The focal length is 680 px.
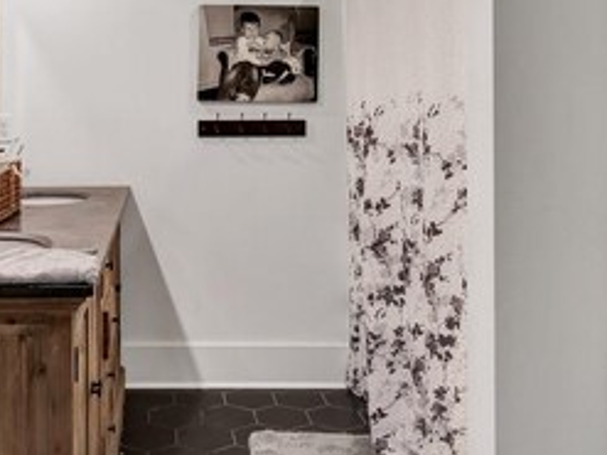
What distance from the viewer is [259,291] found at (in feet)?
10.7

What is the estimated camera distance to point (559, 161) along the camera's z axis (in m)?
1.55

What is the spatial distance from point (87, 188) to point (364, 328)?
132 cm

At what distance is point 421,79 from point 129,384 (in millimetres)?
1920

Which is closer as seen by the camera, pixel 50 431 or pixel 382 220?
pixel 50 431

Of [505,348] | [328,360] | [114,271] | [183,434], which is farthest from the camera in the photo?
[328,360]

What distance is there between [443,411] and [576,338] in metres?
0.70

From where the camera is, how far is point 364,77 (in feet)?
9.17

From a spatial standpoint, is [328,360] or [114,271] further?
[328,360]

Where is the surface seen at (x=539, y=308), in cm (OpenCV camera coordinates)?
(46, 15, 158)

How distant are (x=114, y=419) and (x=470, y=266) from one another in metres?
1.36

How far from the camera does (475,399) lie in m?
1.67

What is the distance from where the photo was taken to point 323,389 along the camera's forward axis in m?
3.34

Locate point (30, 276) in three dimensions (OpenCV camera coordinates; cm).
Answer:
(-52, 10, 123)

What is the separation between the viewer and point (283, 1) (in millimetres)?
3112

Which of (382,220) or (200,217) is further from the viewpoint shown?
(200,217)

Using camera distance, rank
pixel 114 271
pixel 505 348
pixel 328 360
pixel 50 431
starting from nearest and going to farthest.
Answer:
pixel 50 431
pixel 505 348
pixel 114 271
pixel 328 360

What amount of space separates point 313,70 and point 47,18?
4.14 ft

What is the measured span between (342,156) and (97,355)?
1.86 m

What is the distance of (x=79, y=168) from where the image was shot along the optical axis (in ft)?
9.91

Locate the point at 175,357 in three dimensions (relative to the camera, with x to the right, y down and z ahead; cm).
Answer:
(-61, 59, 321)

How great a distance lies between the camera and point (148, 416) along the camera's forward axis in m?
2.91

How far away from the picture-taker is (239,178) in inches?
125
